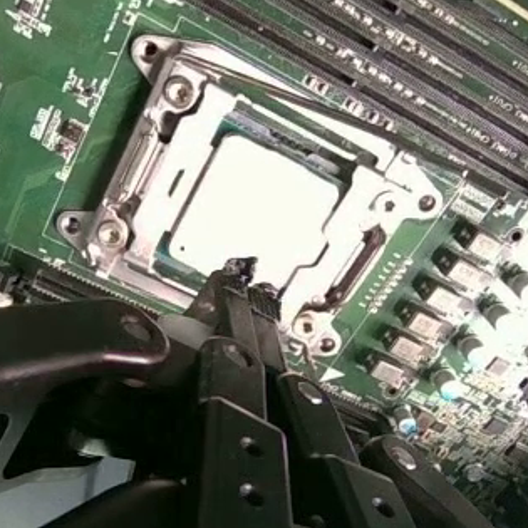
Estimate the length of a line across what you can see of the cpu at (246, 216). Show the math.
Physical size ~ 4.3 cm
Edge pixels: (196, 188), (317, 256)
Size in the image = sqrt((317 - 196)**2 + (256 - 188)**2) = 139 px
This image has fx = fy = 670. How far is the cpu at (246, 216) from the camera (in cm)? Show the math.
Depth = focal length * physical size / size in the image = 670 * 4.3 / 139 = 20.7 cm
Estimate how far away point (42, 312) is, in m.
0.103
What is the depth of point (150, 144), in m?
0.188
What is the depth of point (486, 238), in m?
0.201
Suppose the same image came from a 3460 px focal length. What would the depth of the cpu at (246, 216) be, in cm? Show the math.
Depth = focal length * physical size / size in the image = 3460 * 4.3 / 139 = 107.0 cm
